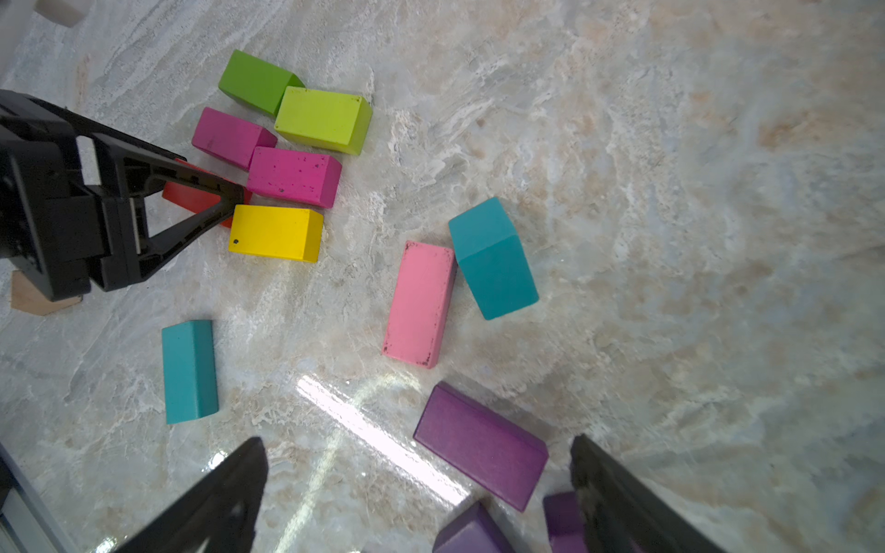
Based on this wrist cam shot, is the speckled magenta block at (290, 175) left of where the TCP is now?
Answer:
Yep.
Robot hand: nearer to the green block at (253, 81) or to the yellow block at (268, 231)?
Answer:
yellow block
What's the approach-axis offset to the speckled magenta block at (290, 175) from the fingertips, in metres? No need to be exact. Digits only.
Answer:
0.14
How far forward is the teal block at (490, 254), measured from the fingertips along where the gripper points, in metres? No need to be exact. Digits only.
Answer:
0.07
lateral/vertical alignment correction for the teal block at (490, 254)
Answer in metres. No need to be exact. Digits only. Use signs: + is right and up.
Answer:
[+0.03, +0.03]
